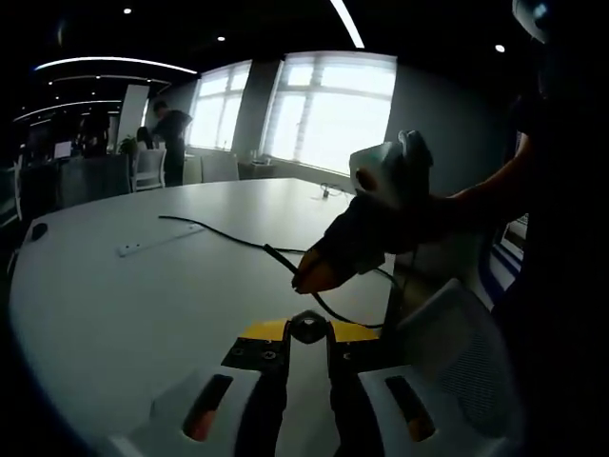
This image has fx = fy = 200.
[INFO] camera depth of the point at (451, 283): 28.6 centimeters.
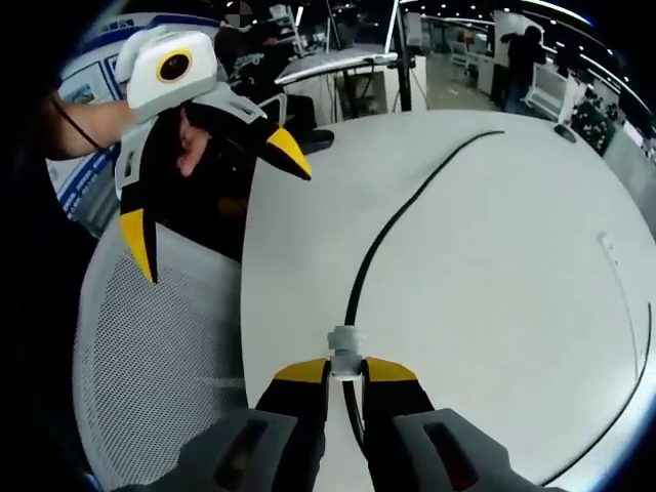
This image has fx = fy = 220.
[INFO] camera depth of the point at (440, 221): 23.9 centimeters.
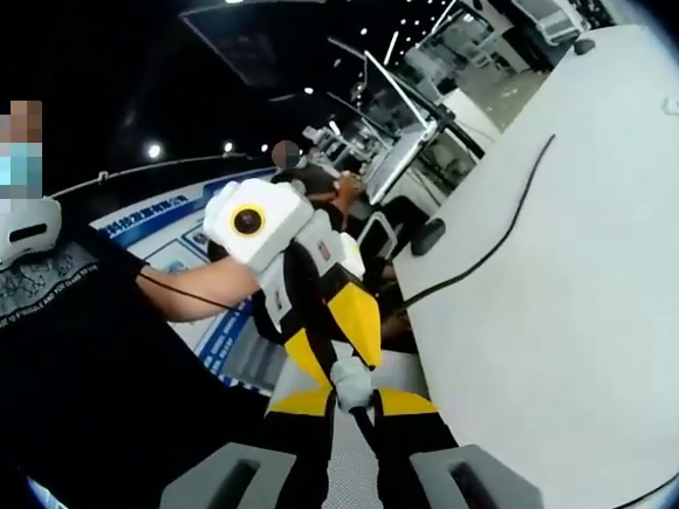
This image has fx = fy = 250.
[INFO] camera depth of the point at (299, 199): 18.8 centimeters.
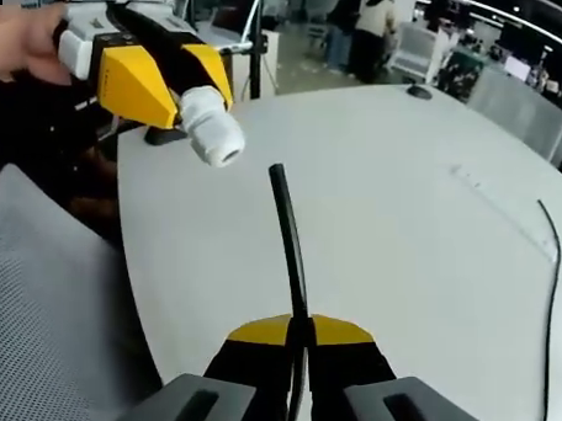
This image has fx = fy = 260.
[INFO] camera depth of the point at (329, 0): 361.8 centimeters.
